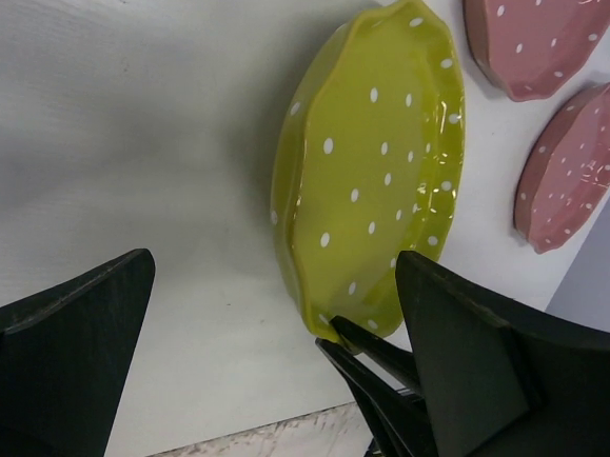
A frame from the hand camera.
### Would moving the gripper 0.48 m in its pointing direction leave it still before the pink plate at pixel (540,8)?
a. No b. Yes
a. No

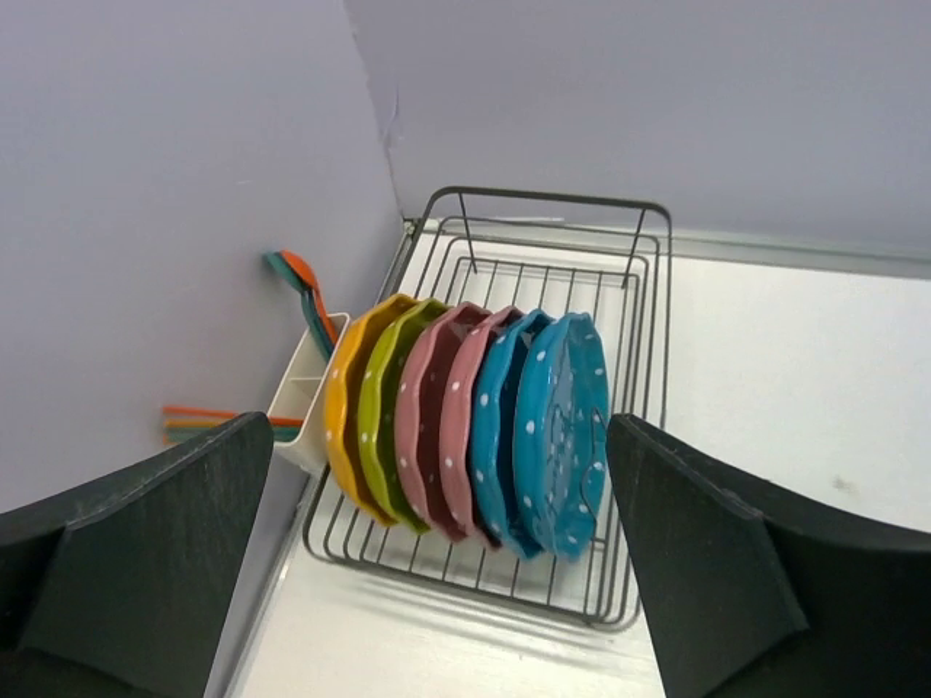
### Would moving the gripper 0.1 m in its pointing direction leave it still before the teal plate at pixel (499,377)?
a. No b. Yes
b. Yes

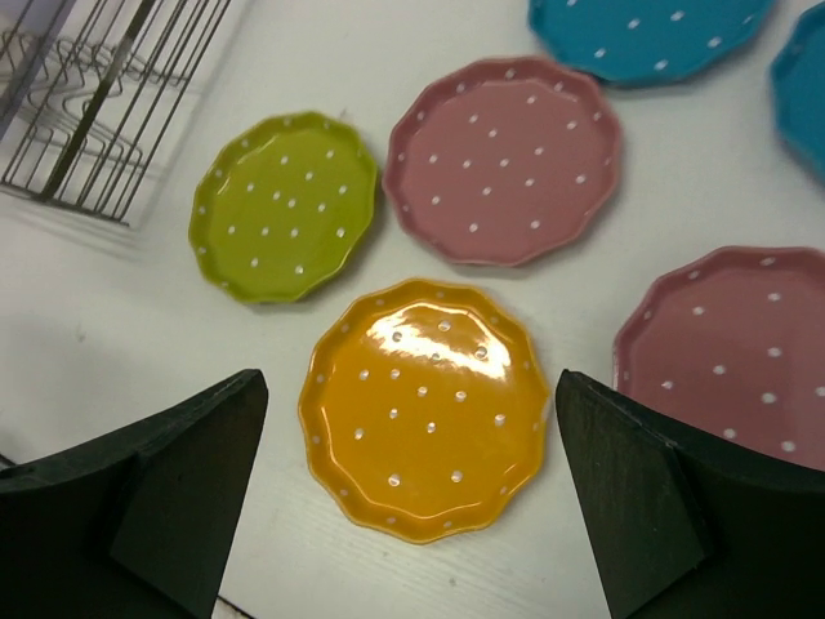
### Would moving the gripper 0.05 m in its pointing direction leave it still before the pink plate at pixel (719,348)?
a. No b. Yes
b. Yes

